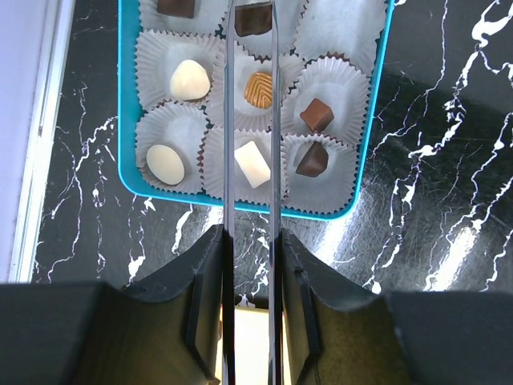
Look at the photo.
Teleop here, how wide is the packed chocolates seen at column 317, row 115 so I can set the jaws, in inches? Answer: 0.8 inches.
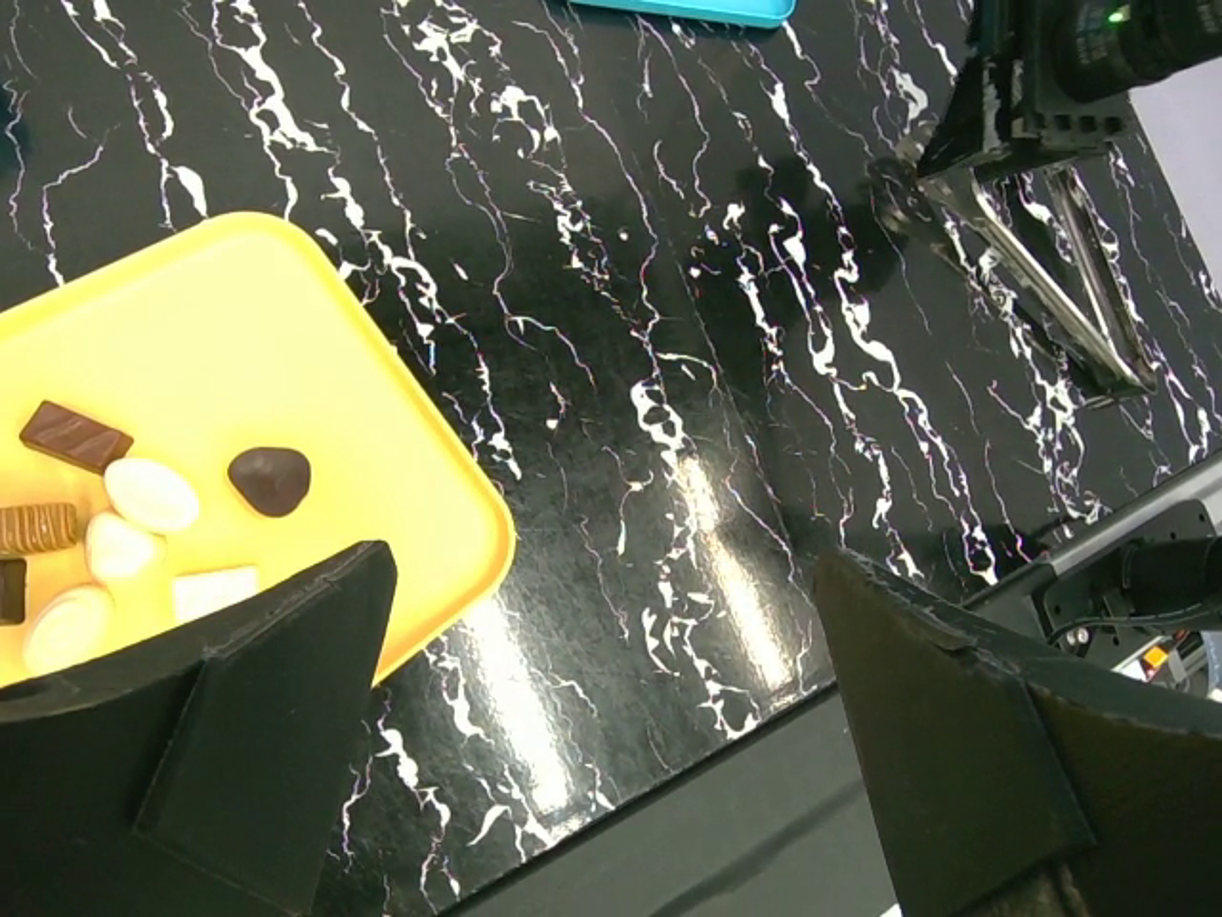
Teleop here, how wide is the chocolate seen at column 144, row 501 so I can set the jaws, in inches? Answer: 1.0 inches.
